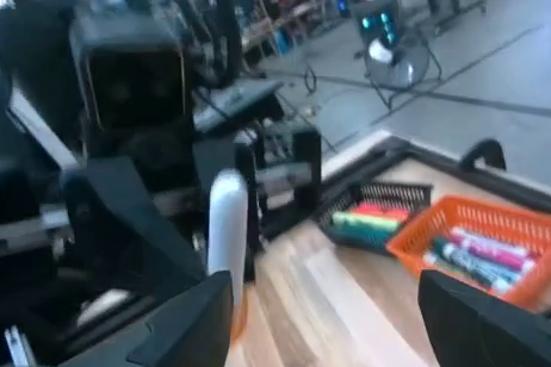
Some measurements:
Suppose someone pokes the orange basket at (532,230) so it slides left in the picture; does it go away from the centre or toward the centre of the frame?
toward the centre

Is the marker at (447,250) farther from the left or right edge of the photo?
left

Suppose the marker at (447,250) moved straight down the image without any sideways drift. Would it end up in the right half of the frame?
yes

